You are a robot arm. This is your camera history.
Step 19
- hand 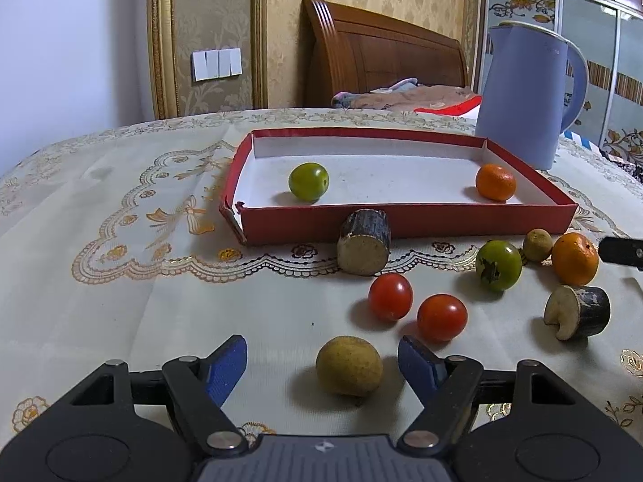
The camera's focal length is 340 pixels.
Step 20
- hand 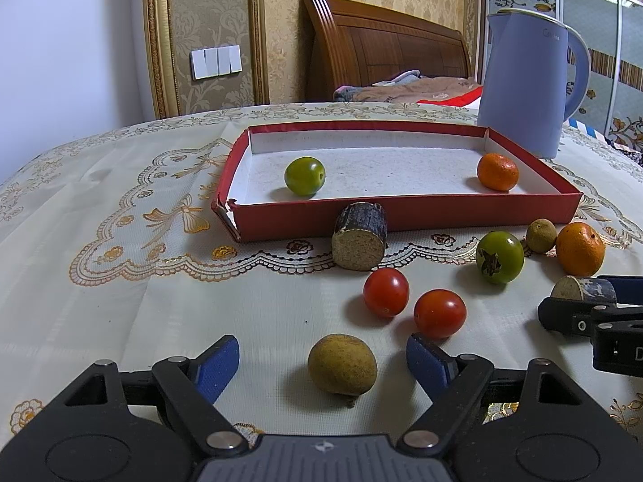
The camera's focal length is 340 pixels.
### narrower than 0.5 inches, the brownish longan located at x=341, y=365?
No.

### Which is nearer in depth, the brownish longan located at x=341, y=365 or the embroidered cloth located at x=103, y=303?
brownish longan

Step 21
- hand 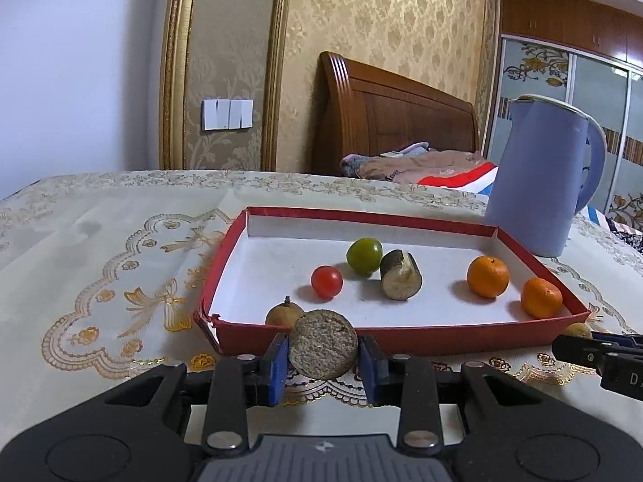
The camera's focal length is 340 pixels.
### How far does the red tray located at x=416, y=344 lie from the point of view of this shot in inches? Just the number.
8

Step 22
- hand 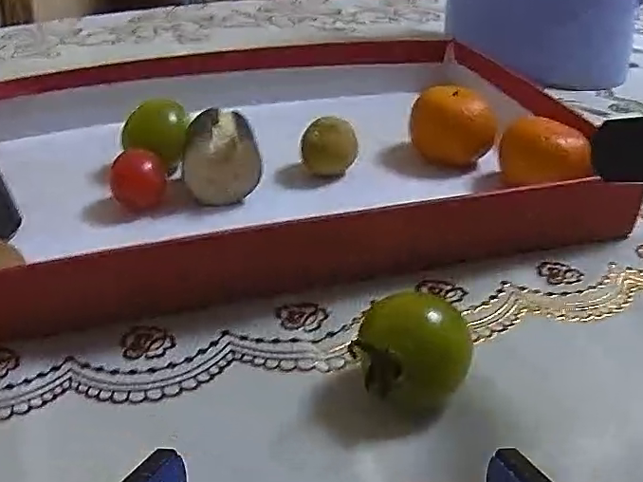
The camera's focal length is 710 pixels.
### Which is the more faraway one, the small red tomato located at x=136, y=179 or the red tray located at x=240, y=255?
small red tomato

